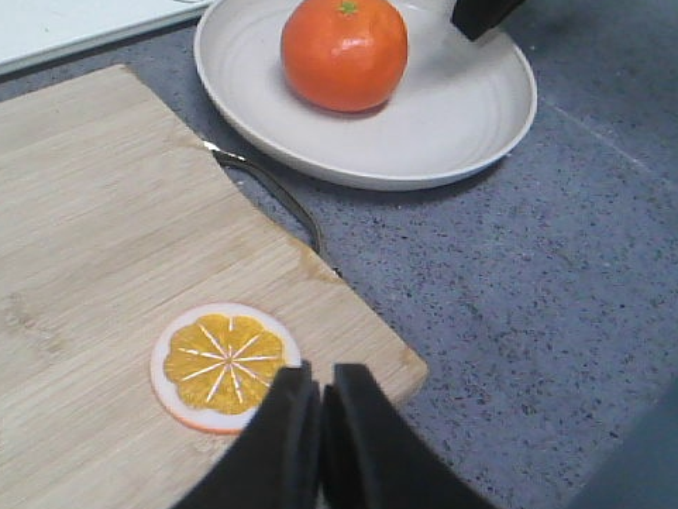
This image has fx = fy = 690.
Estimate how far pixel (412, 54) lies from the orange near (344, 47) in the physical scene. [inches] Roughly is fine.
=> 4 in
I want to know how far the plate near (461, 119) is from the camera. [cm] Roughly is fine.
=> 42 cm
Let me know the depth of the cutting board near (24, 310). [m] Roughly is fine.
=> 0.27 m
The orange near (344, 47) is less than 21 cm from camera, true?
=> Nope
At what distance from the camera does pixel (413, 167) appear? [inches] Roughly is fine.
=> 15 in
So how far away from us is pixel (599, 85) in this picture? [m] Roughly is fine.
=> 0.47 m
